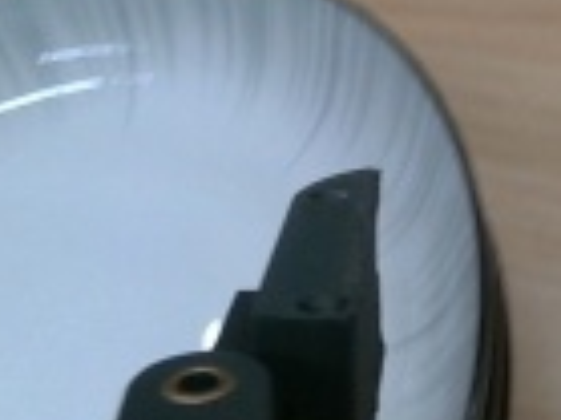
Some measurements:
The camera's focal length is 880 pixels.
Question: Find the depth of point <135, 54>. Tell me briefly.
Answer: Measured from the camera, point <135, 54> is 20.0 centimeters away.

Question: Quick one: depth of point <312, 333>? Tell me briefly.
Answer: The z-distance from the camera to point <312, 333> is 7.5 centimeters.

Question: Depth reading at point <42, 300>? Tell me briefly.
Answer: Judging by eye, point <42, 300> is 20.0 centimeters from the camera.

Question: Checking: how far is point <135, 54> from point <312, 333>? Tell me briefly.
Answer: Point <135, 54> and point <312, 333> sit about 13.7 centimeters from each other.

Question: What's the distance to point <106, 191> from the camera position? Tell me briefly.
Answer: In camera coordinates, point <106, 191> has a depth of 20.5 centimeters.

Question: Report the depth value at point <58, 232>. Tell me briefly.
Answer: The distance from the camera to point <58, 232> is 20.6 centimeters.

